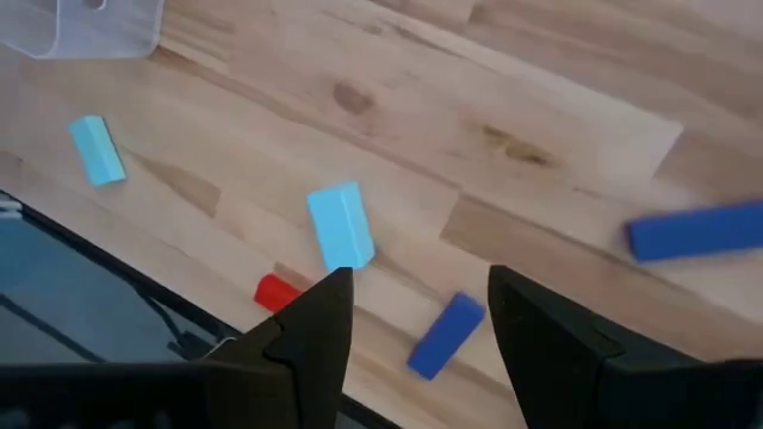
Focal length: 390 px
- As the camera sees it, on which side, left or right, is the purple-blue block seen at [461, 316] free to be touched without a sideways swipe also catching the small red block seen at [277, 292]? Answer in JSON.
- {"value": "right"}
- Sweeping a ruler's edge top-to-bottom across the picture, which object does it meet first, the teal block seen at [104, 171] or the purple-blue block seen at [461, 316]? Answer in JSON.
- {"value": "the teal block"}
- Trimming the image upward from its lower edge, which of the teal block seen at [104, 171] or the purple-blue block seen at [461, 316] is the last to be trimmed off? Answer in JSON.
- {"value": "the teal block"}
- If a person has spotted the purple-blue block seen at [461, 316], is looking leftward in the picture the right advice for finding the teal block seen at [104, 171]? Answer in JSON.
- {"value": "yes"}
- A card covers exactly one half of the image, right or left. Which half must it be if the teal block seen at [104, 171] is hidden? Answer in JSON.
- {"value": "left"}
